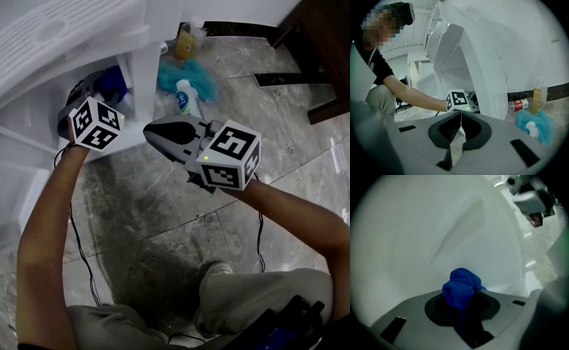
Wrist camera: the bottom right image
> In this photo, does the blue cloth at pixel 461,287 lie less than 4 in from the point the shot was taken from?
yep
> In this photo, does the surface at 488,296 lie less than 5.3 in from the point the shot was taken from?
yep
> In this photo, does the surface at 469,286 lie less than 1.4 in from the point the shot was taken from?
nope
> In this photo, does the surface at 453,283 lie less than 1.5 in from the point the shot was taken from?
nope
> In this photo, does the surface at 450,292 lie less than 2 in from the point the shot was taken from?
nope
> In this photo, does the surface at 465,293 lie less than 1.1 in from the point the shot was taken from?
nope
